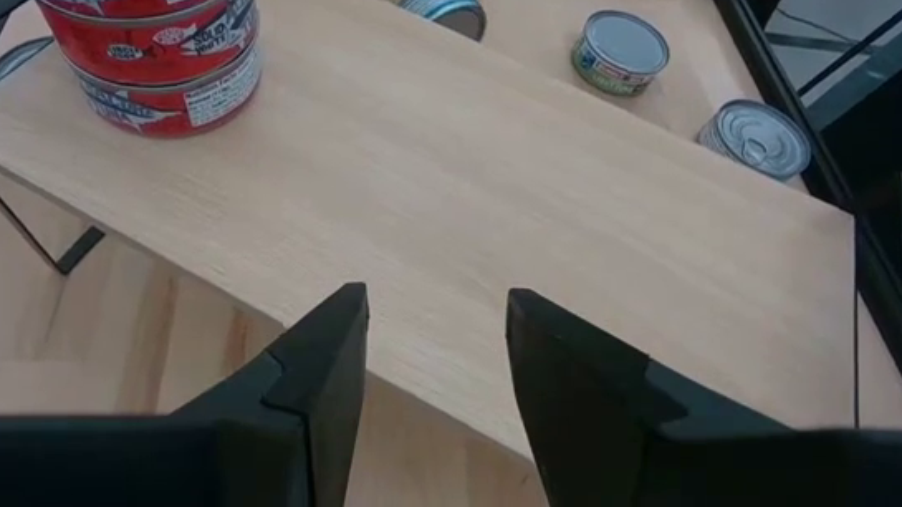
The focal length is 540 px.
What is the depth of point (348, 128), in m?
0.257
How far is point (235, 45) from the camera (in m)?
0.221
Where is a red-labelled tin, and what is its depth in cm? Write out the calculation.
Location: (154, 52)
Edge pixels: (61, 49), (257, 22)
Size in the image = sqrt((257 - 61)^2 + (49 - 22)^2) = 198 px
Actual size ≈ 7.6 cm
Depth = focal length * actual size / size in the image = 540 * 7.6 / 198 = 20.7 cm
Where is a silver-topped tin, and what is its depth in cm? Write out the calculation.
Location: (750, 133)
Edge pixels: (713, 116), (810, 159)
Size in the image = sqrt((810 - 713)^2 + (159 - 116)^2) = 106 px
Actual size ≈ 8.8 cm
Depth = focal length * actual size / size in the image = 540 * 8.8 / 106 = 44.8 cm
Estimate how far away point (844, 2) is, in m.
2.157
